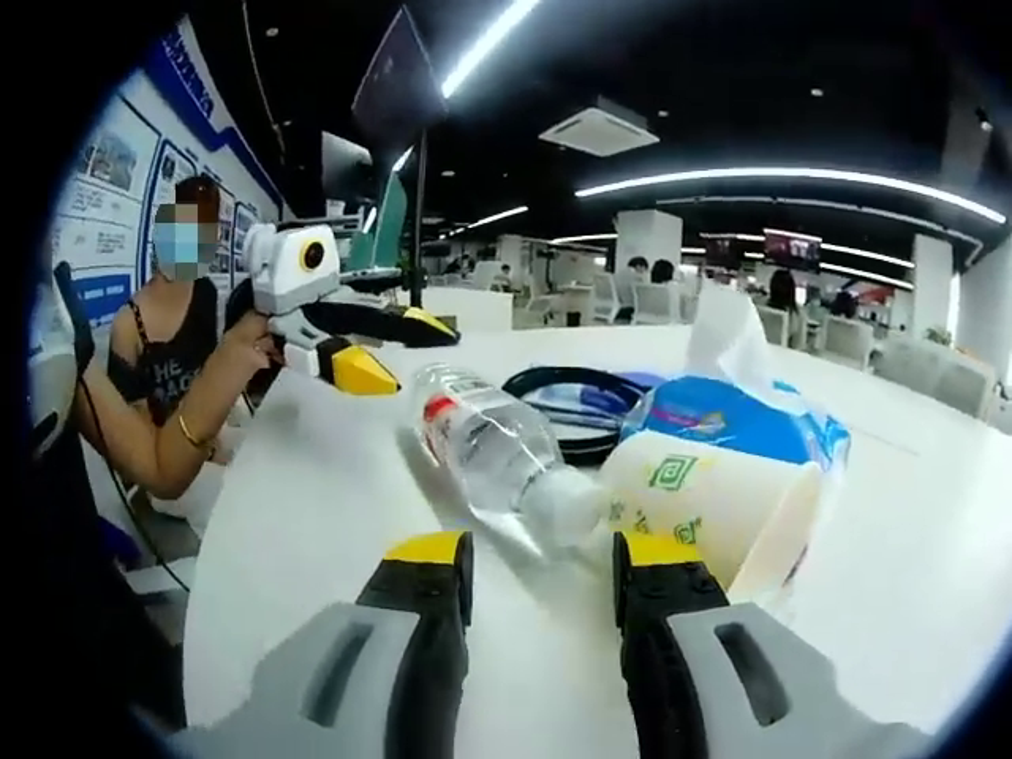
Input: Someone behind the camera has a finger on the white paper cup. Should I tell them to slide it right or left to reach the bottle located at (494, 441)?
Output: Left
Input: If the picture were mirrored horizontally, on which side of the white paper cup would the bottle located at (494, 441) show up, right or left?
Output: Right
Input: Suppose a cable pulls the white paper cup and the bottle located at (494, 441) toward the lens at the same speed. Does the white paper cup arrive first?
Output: Yes
